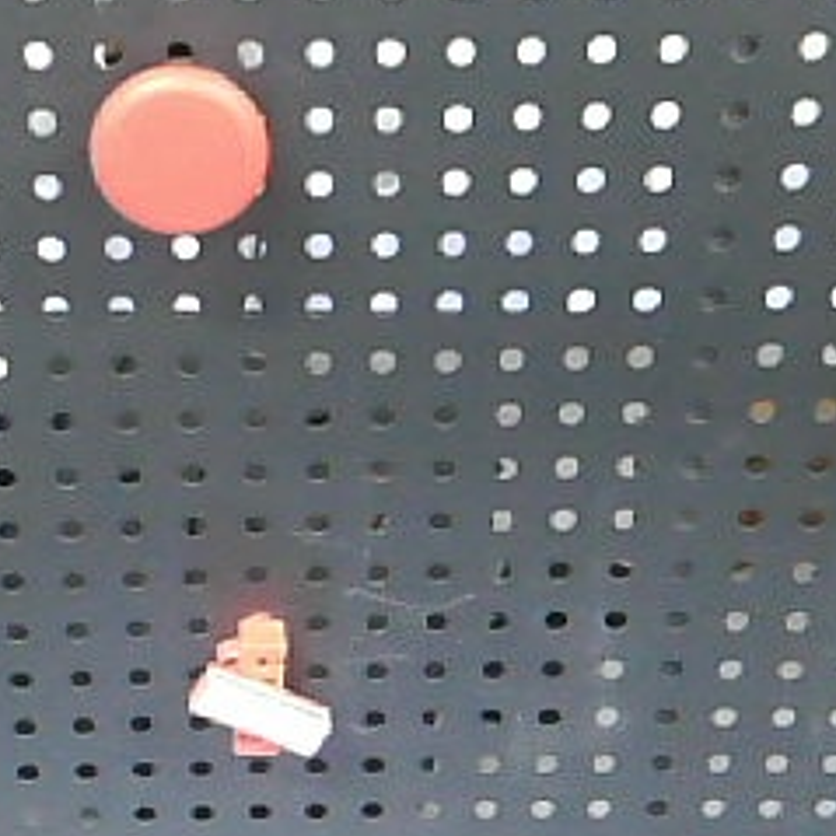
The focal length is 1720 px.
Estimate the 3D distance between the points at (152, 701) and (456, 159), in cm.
17.3
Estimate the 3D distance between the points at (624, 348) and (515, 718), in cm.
11.5
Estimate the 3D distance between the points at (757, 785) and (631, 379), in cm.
13.7
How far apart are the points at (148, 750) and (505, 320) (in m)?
0.16
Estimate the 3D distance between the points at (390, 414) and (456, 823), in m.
0.13
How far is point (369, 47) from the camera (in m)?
0.39
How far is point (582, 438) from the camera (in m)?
0.43
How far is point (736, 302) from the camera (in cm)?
41.5
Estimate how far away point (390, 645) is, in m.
0.46
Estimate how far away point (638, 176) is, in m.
0.40
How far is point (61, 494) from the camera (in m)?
0.44
